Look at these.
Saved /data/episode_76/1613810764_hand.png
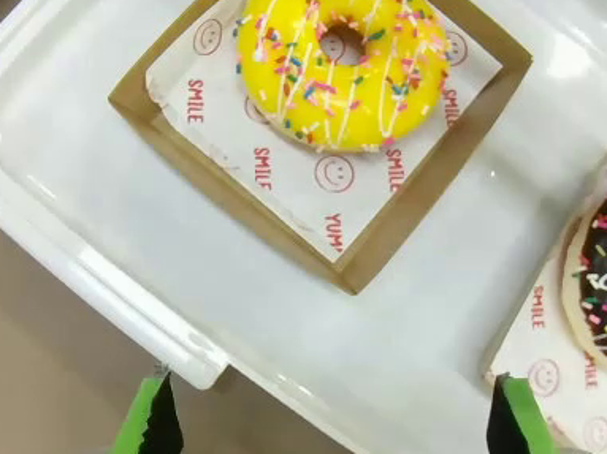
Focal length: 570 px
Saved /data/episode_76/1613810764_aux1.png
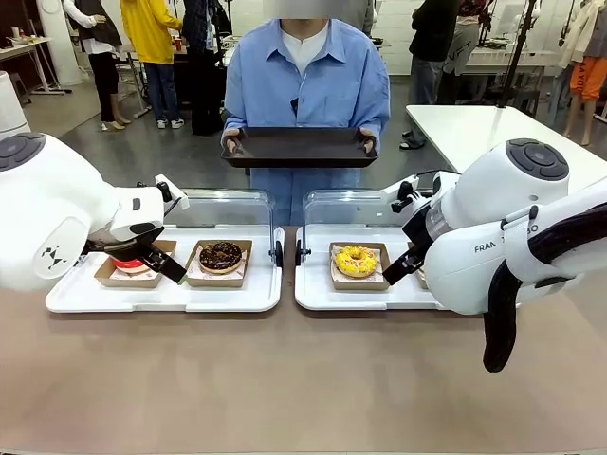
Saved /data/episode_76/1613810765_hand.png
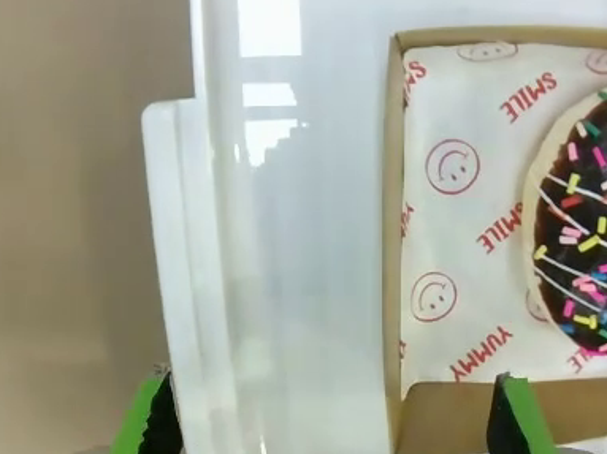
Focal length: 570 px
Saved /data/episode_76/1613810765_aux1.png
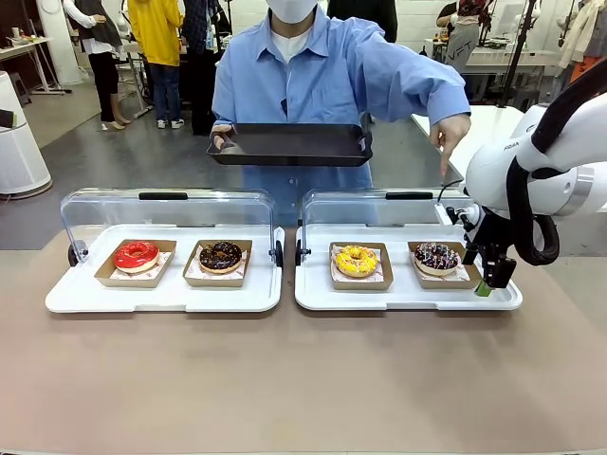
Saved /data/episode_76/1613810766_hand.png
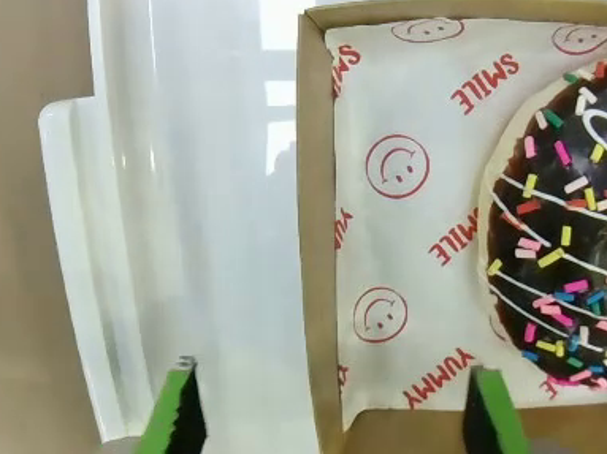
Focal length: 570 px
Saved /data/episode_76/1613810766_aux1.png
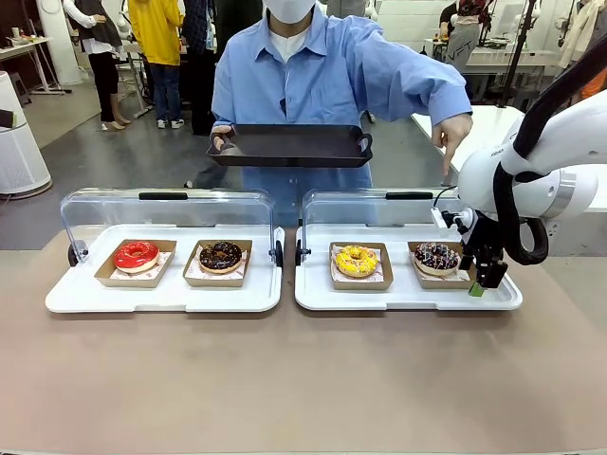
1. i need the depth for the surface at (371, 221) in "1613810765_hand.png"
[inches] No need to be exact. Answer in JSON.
{"result_in": 8}
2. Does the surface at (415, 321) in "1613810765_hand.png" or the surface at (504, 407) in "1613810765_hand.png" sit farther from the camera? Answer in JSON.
{"result": "surface at (415, 321) in \"1613810765_hand.png\""}
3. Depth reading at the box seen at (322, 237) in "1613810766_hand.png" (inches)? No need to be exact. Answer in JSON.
{"result_in": 6}
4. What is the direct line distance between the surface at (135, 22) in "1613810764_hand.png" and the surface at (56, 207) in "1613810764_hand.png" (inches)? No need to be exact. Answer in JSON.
{"result_in": 4}
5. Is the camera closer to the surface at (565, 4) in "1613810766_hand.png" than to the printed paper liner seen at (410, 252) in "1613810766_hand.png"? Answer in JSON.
{"result": true}
